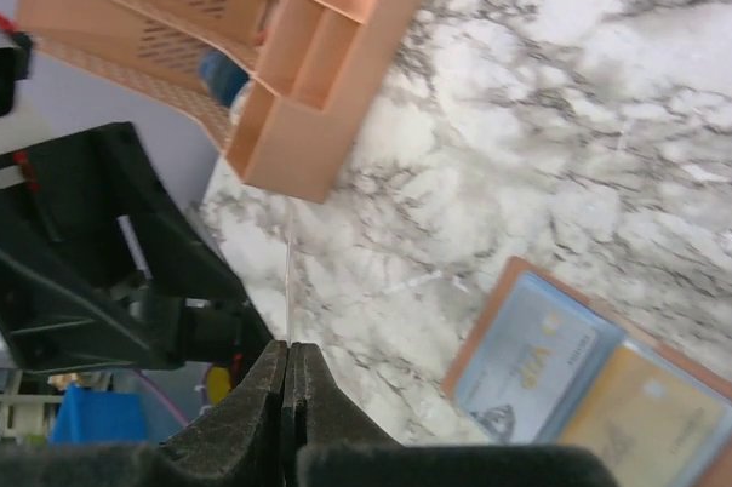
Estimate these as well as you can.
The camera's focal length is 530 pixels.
Prompt: If you subtract the horizontal image position of the silver VIP card near (530,372) from that of the gold-yellow card near (644,423), measured from the left edge, is the result positive?
Response: Yes.

Prompt: If this image had been mistakenly mirrored left-to-right, on which side of the gold-yellow card near (644,423) would the silver VIP card near (530,372) appear, right or left?
Response: Right.

